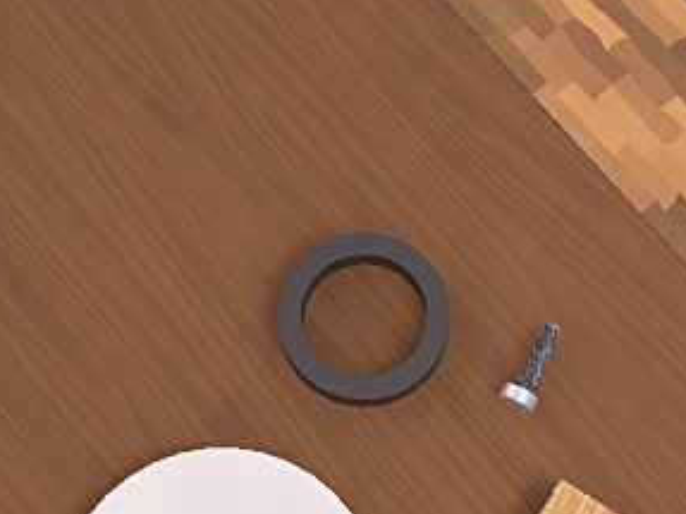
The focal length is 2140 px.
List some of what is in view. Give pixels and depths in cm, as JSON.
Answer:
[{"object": "bolt", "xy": [531, 371], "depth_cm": 128.4}]

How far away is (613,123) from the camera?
7.335 ft

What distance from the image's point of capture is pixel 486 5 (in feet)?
7.460

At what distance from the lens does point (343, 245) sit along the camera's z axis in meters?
1.300

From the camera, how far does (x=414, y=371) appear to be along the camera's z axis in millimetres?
1278

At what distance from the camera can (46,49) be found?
1.364 meters

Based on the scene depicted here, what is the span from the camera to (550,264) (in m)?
1.318
